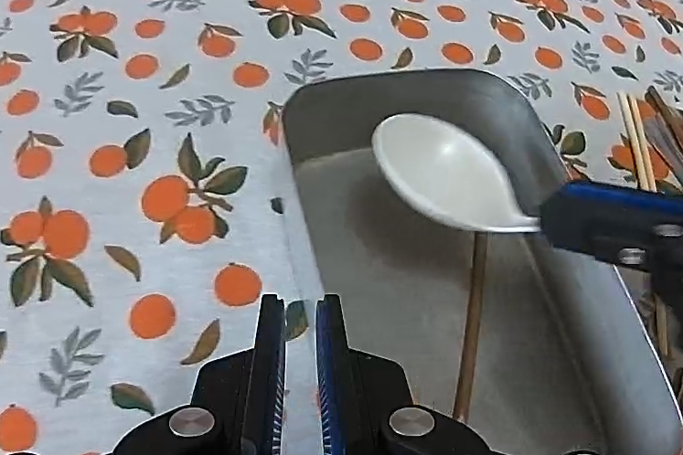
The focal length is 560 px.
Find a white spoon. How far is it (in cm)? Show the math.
Position in the image: (437, 167)
Edge pixels: (375, 127), (531, 231)
Apparent size = √((531 − 375)² + (231 − 127)²) = 187 px
Actual size ≈ 7.1 cm
Depth = focal length × actual size / apparent size = 560 × 7.1 / 187 = 21.3 cm
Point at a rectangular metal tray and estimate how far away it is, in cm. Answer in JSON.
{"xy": [569, 374], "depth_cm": 22.8}
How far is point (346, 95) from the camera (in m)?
0.263
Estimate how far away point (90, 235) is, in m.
0.259
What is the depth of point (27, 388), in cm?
21.0
